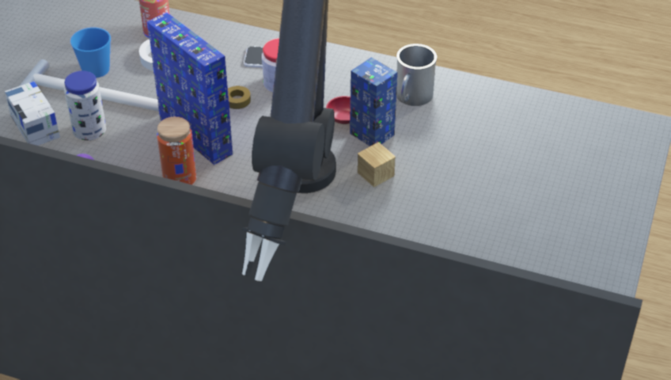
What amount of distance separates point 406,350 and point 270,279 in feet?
0.98

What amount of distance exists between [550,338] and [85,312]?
1049 mm

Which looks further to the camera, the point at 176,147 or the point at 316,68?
the point at 176,147

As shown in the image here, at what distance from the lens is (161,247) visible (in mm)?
2380

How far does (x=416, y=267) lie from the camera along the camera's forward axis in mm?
2160

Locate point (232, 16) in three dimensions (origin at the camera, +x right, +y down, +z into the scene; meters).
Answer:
(-0.346, -0.582, 4.008)

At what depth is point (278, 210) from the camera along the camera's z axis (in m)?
2.08

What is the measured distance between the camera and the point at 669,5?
4.05 m

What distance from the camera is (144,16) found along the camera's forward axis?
278.7cm

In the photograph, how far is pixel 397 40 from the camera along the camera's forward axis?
12.835 feet

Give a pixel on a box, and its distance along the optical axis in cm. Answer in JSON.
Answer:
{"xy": [32, 114], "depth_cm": 252.8}

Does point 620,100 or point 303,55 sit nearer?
point 303,55

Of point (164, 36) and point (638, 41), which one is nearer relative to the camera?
point (164, 36)

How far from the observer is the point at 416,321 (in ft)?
7.42

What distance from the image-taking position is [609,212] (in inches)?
95.35

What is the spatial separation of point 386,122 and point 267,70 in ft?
1.01

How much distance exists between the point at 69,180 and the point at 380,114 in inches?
25.68

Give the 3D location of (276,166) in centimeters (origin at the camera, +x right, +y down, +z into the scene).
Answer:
(-10.2, -4.0, 207.0)
